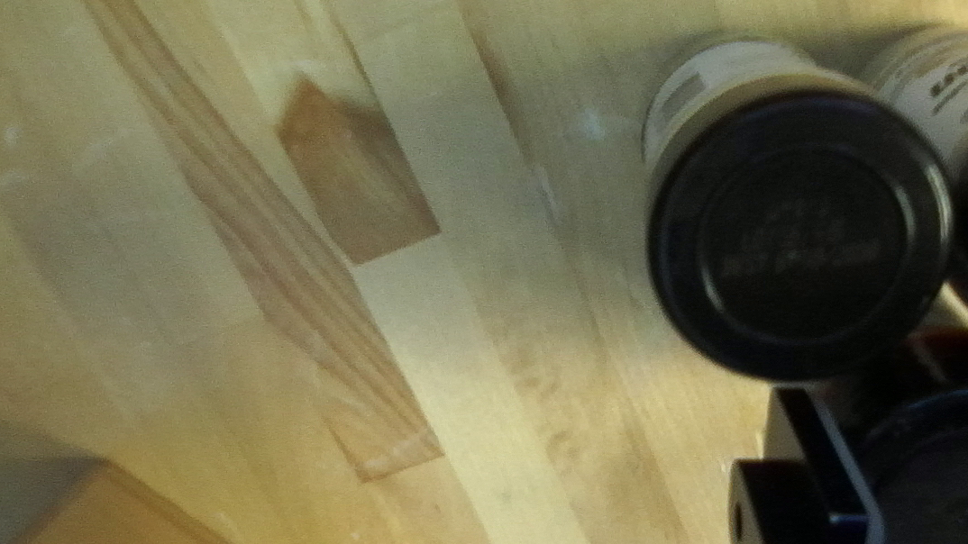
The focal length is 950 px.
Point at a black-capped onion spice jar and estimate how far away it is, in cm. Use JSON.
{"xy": [795, 175], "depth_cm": 13.1}
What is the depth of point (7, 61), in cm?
23.6
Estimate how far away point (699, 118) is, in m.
0.140
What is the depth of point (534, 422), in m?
0.271
